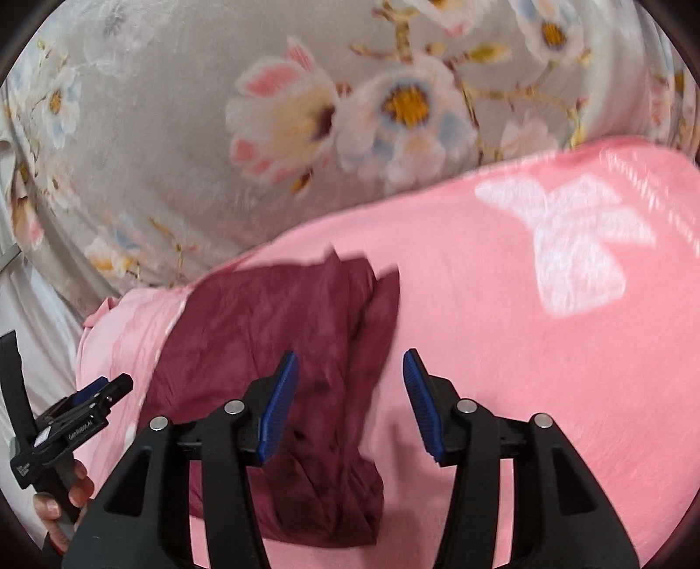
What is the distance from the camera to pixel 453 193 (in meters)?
0.382

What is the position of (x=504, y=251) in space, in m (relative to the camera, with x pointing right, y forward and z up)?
(0.169, 0.258, 0.036)

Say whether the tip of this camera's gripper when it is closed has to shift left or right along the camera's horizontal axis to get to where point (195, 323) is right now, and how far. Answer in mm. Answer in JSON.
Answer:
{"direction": "left", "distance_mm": 172}

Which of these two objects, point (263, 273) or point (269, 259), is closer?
point (263, 273)

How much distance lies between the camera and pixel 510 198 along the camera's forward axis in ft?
1.064

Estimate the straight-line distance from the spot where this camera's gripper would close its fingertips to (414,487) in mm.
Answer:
114

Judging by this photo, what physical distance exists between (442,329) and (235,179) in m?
0.350

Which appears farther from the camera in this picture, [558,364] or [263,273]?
[263,273]

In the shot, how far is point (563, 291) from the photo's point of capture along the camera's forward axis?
0.195 meters

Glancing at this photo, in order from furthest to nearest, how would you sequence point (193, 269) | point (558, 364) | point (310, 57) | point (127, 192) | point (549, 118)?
point (193, 269), point (127, 192), point (549, 118), point (310, 57), point (558, 364)

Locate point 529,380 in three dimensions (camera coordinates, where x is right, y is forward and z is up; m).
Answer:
(0.139, 0.164, -0.074)

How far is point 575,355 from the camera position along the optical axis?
6.06 inches

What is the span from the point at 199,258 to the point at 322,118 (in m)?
0.370

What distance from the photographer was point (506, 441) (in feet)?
0.199

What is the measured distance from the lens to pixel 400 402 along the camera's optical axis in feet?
0.666

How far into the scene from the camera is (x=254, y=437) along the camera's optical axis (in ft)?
0.210

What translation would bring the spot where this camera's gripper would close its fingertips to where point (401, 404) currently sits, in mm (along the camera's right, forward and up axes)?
(41, 72, -62)

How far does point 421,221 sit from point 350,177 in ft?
0.446

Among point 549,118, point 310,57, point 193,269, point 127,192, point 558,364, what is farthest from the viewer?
point 193,269

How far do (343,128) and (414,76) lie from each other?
12.6 cm

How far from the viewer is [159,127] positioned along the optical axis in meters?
0.268

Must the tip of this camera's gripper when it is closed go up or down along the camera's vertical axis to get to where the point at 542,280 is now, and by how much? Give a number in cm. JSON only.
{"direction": "up", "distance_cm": 4.0}

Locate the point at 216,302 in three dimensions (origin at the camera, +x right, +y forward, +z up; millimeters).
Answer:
(-147, 271, -20)

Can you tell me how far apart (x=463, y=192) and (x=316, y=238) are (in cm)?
24.2

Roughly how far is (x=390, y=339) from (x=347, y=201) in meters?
0.275

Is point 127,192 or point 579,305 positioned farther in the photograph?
point 127,192

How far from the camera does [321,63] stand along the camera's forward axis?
0.251 m
